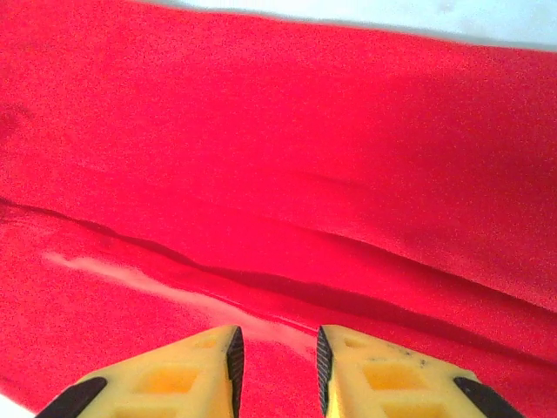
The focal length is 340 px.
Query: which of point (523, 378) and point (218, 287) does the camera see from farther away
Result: point (218, 287)
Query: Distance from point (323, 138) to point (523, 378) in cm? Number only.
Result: 12.4
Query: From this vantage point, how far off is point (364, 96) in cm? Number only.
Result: 15.3
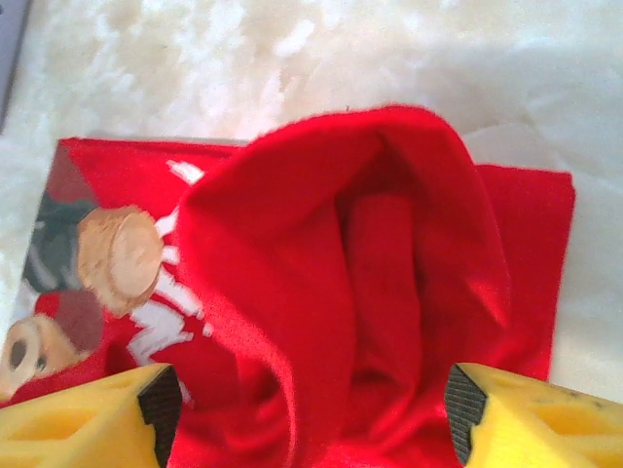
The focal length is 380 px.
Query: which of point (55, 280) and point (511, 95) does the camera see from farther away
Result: point (55, 280)
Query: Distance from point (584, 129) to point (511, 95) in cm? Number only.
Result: 3.1
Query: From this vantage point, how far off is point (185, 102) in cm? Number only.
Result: 23.6
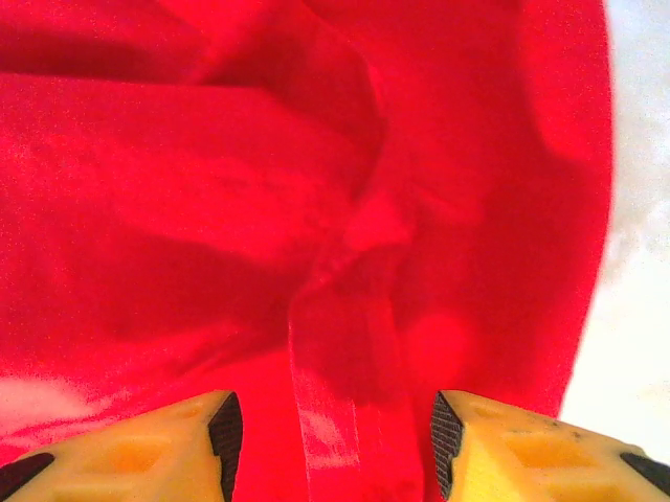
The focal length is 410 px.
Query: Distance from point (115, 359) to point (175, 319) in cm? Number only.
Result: 1.9
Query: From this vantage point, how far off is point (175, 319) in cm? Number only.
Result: 11.3
